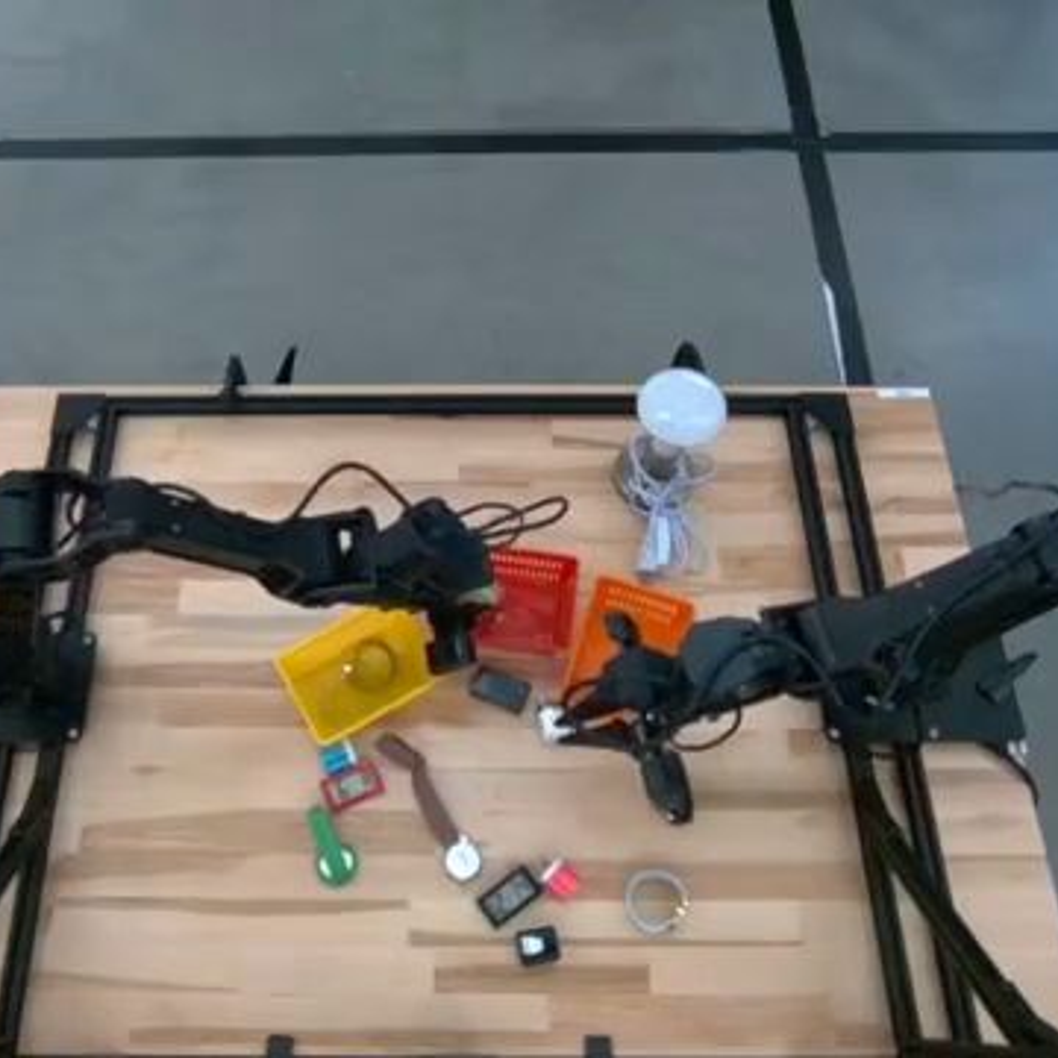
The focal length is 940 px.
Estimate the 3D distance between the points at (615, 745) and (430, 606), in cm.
22.4
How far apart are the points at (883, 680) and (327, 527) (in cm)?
55.6
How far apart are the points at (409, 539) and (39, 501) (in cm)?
30.2
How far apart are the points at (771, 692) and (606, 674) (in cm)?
14.4
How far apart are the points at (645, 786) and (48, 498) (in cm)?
53.9
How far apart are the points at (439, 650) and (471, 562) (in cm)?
10.1
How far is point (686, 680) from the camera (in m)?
0.821
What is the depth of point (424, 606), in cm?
94.0
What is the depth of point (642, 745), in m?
0.833
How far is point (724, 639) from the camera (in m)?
0.745
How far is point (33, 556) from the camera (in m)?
0.704
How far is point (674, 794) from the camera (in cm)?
79.2
